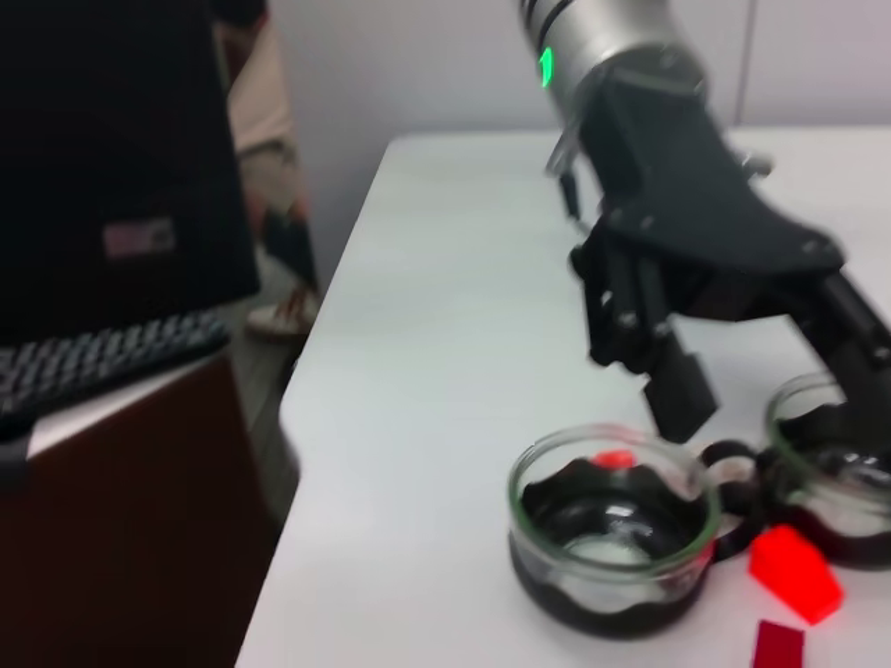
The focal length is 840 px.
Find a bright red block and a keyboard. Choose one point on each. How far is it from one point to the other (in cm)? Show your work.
Bright red block: pixel (787, 564), depth ≈ 31.5 cm
Keyboard: pixel (50, 375), depth ≈ 73.1 cm
Offset in the image plane ≈ 47.2 cm
Depth offset = 73.1 − 31.5 = 41.6 cm
Straight-line distance = √(offset in the image plane² + depth offset²) = √(47.2² + 41.6²) = 62.9 cm
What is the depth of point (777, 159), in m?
0.647
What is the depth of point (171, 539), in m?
0.832
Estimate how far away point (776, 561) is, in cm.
31.8
